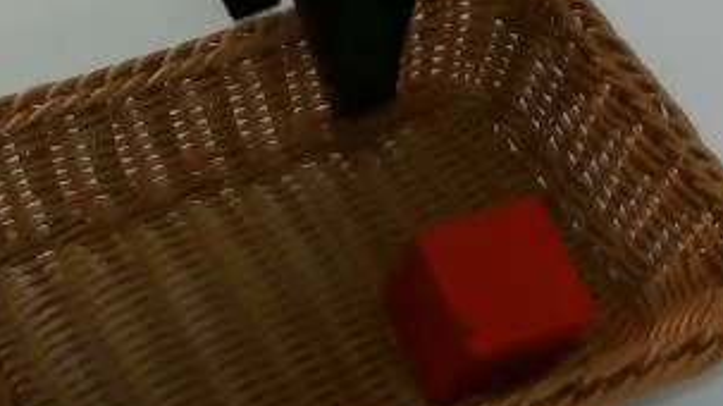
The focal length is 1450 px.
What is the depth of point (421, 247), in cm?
49.6
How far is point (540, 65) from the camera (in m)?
0.58
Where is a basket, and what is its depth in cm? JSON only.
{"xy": [134, 259], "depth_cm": 54.3}
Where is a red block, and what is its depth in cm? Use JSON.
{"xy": [490, 302], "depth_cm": 48.7}
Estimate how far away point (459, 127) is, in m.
0.59
